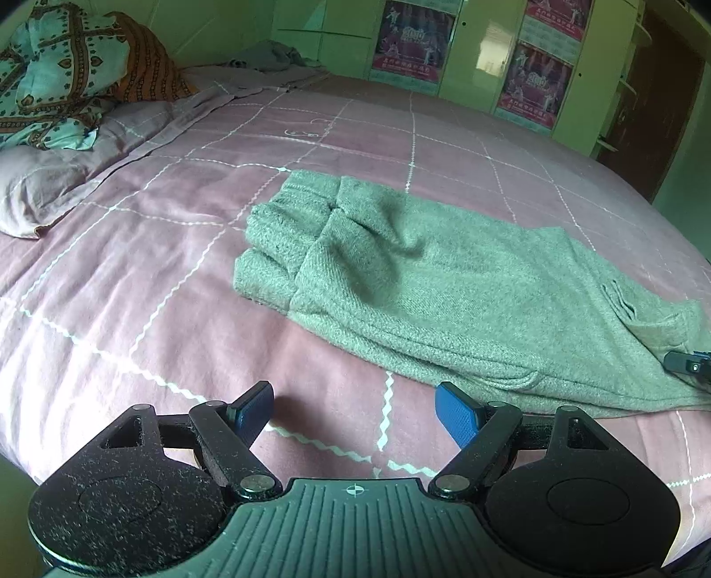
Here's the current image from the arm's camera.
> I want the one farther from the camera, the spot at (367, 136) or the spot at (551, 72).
Checking the spot at (367, 136) against the spot at (551, 72), the farther from the camera turns out to be the spot at (551, 72).
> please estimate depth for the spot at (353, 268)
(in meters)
Seen from the camera, the spot at (353, 268) lies at a depth of 0.207 m.
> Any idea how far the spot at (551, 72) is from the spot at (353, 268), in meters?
Straight-line distance, the spot at (551, 72) to the spot at (353, 268): 2.177 m.
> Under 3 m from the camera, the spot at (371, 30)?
yes
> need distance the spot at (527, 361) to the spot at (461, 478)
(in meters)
The direct distance between the spot at (527, 361) and the spot at (461, 478) works out to 0.132 m.
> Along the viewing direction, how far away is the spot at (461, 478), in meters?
From the viewpoint of this photo, the spot at (461, 478) is 0.064 m away.
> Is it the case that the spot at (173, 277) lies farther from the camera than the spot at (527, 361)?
yes
